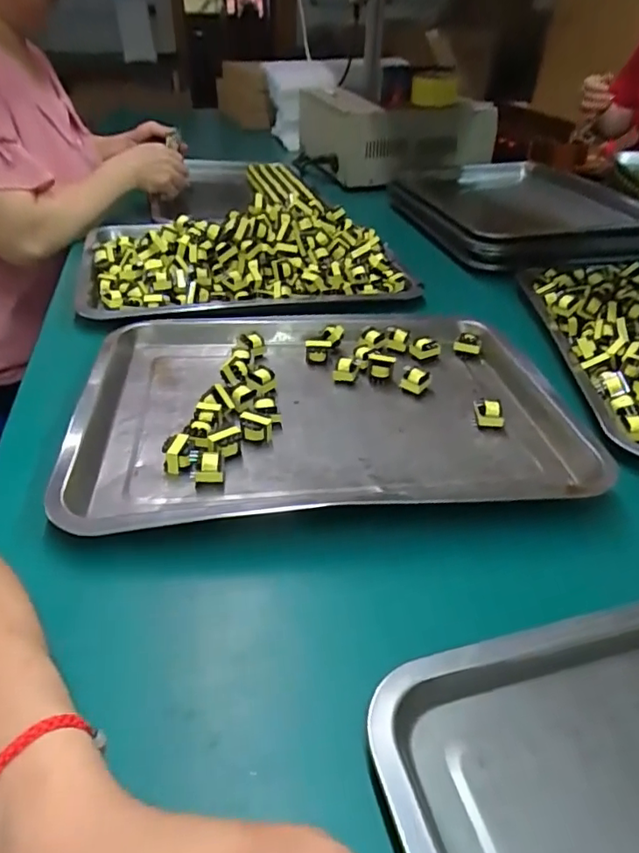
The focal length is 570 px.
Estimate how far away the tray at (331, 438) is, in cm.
46.7
